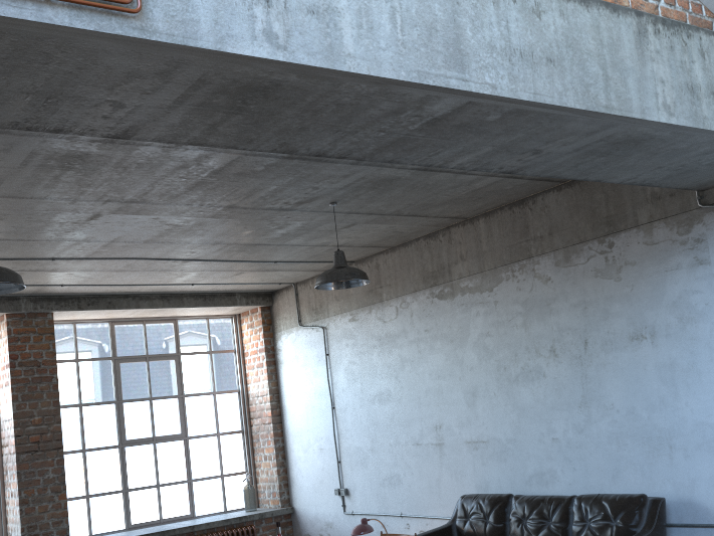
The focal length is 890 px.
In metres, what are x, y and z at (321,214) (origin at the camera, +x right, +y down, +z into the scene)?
(-0.33, -0.50, 8.50)

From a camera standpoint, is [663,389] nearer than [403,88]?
No

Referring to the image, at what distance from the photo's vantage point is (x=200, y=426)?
12855 millimetres

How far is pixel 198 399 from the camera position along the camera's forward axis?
12.9 meters

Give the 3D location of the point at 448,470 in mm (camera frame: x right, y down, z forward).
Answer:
(1004, 2221, 9675)

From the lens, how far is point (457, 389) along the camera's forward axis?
376 inches

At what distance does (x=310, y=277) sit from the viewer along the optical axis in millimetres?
12022

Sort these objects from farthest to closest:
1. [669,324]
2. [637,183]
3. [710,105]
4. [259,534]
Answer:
[259,534] → [669,324] → [637,183] → [710,105]

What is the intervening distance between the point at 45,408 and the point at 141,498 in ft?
6.70

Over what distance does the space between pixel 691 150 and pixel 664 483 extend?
120 inches

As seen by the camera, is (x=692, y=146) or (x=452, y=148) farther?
(x=692, y=146)

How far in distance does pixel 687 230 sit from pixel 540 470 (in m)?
2.79

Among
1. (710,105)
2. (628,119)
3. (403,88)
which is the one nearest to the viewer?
(403,88)

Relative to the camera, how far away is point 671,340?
7.30 meters

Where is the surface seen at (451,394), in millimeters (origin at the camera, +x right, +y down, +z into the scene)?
(1030, 1382, 9636)

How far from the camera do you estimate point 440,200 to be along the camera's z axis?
8.46 metres

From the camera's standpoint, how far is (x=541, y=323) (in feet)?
28.0

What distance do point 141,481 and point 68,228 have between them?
5364 mm

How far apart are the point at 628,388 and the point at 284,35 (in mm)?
5177

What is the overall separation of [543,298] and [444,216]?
139 cm

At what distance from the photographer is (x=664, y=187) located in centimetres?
678

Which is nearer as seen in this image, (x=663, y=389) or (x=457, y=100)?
(x=457, y=100)

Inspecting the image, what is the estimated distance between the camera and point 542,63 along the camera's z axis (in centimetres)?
458
